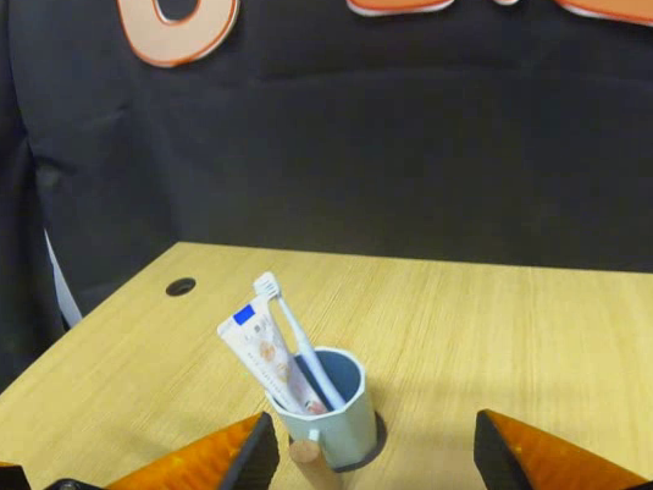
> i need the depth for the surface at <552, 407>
291 mm
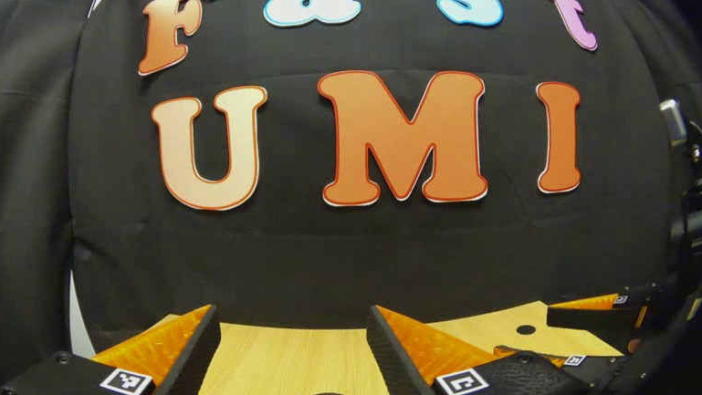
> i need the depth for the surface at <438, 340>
110 mm
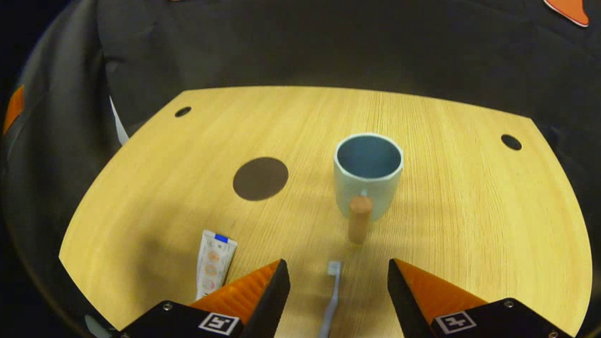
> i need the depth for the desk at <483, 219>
240 mm
